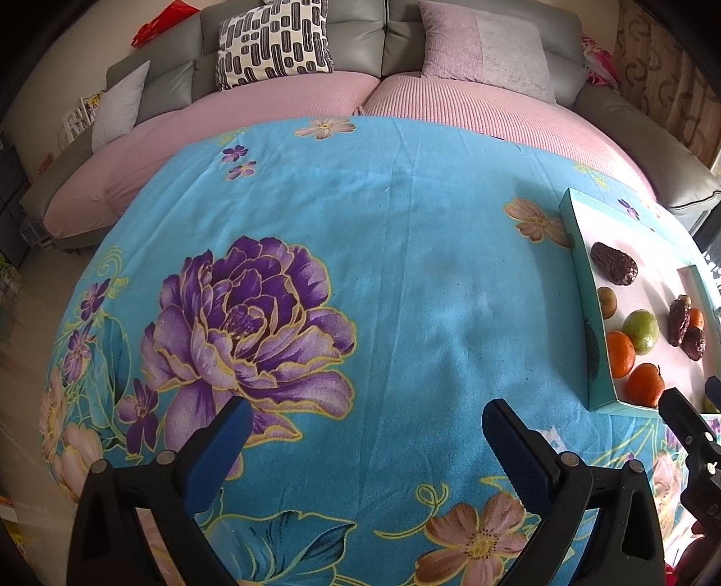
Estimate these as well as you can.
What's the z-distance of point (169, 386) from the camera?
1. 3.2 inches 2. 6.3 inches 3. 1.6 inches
2. 6.3 inches
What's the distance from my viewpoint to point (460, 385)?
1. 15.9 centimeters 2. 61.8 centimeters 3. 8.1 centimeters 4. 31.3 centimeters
1. 15.9 centimeters
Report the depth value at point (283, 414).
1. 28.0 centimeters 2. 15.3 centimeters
2. 15.3 centimeters
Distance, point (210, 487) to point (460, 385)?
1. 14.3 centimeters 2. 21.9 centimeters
1. 14.3 centimeters
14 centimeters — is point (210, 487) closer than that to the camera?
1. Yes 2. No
1. Yes
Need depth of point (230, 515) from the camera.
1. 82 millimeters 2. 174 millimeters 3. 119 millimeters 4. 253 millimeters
3. 119 millimeters
